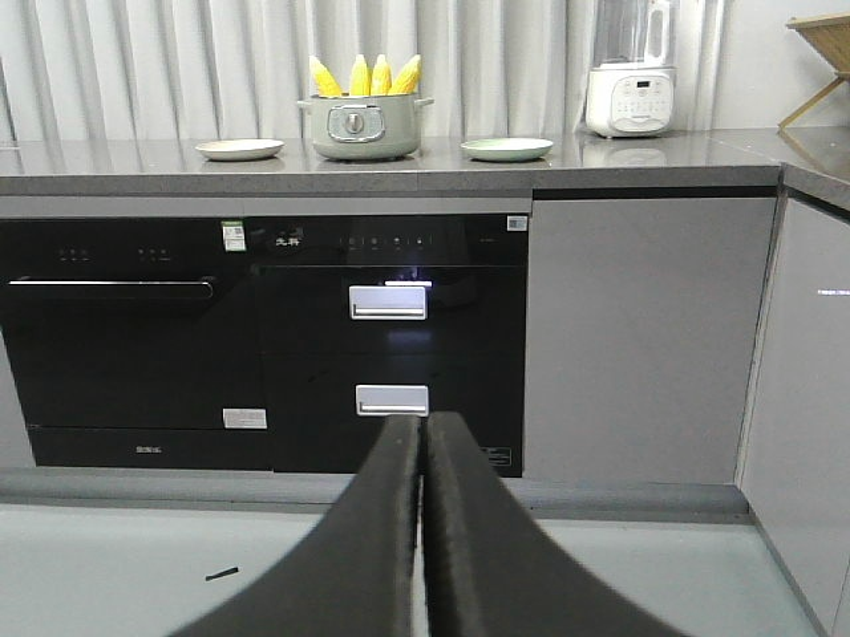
If I tell a helper to swap the white blender with the corn, in which direction would they carry the white blender across the image, left or right?
Options: right | left
Answer: left
For a vector drawn from the corn to the white blender in image coordinates, does its horizontal component point left or right?
Options: left | right
Answer: right
